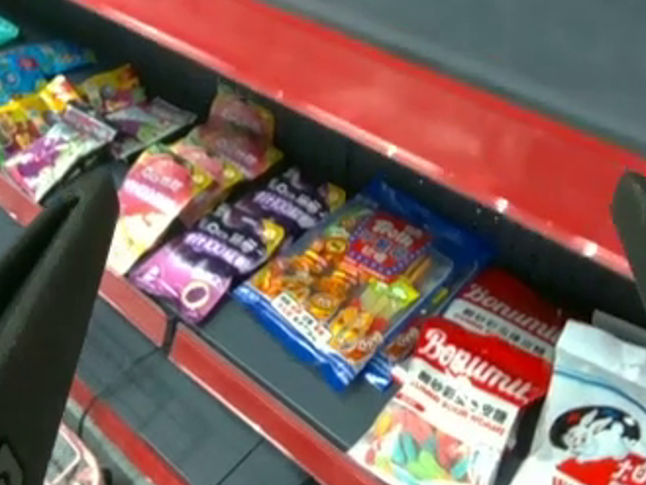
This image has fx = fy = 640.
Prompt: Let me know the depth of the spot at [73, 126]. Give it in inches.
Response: 34.3

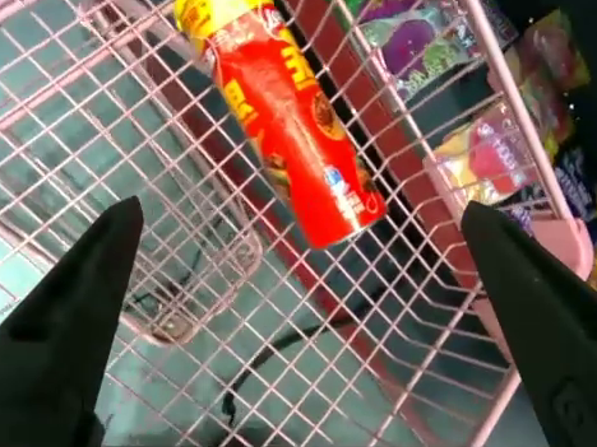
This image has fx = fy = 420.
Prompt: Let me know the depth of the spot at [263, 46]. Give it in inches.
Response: 10.6

